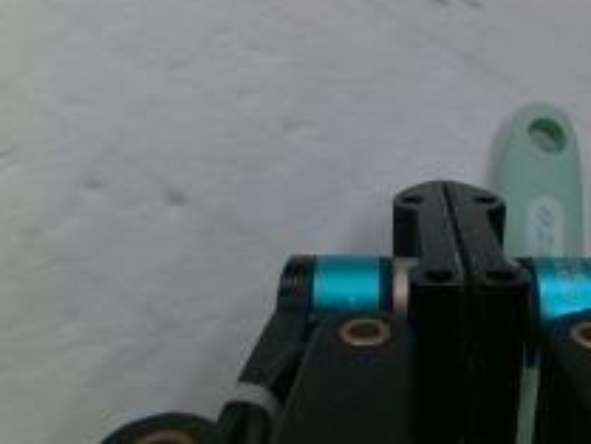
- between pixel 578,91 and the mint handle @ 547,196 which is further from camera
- Pixel 578,91 sits farther back.
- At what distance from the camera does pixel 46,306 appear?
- That's 10.8cm.
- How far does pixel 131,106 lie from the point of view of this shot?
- Close to 12.3cm.
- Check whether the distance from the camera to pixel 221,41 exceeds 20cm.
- no
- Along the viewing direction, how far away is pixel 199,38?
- 12.9cm.
